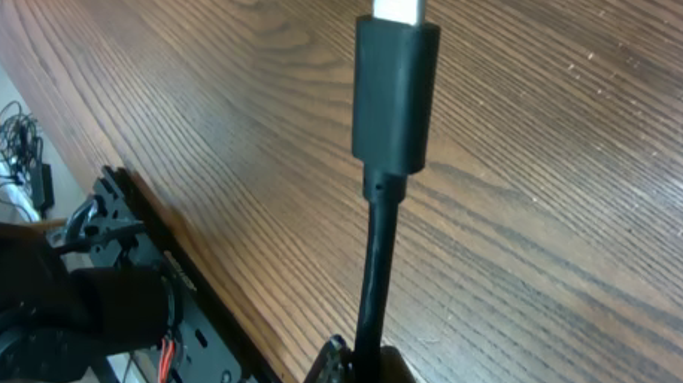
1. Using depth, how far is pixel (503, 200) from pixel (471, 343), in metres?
0.082 metres
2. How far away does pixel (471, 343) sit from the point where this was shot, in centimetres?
26.8 centimetres
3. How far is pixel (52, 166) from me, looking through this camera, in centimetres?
226.9 centimetres
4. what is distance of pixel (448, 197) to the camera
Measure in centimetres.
28.3 centimetres
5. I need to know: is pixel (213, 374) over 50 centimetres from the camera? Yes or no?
No
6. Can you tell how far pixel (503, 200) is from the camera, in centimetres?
26.4 centimetres
